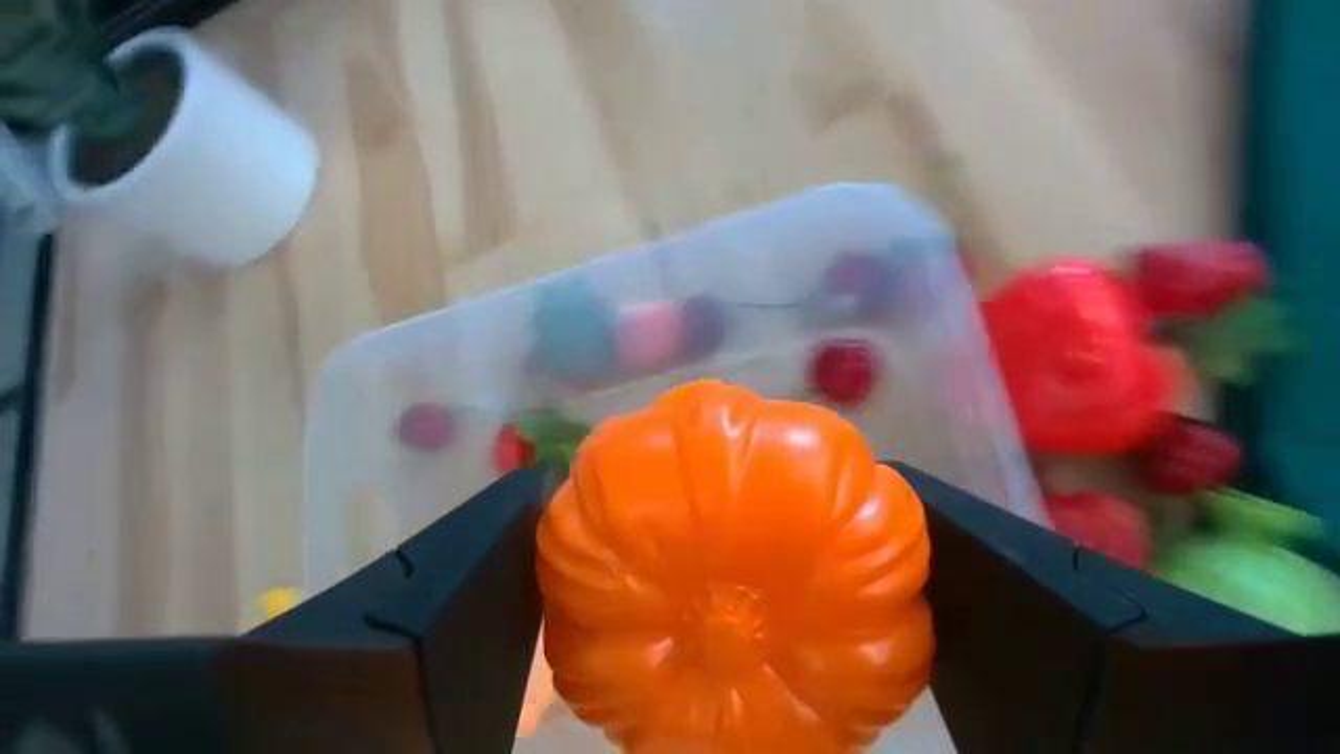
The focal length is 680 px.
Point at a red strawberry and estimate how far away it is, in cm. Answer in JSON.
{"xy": [1194, 273], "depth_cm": 19.2}
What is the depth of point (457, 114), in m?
0.350
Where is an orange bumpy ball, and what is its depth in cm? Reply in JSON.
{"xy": [738, 545], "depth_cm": 7.7}
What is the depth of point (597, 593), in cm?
7.7
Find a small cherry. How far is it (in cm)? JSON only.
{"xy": [844, 359], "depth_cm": 22.4}
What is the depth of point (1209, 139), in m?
0.226
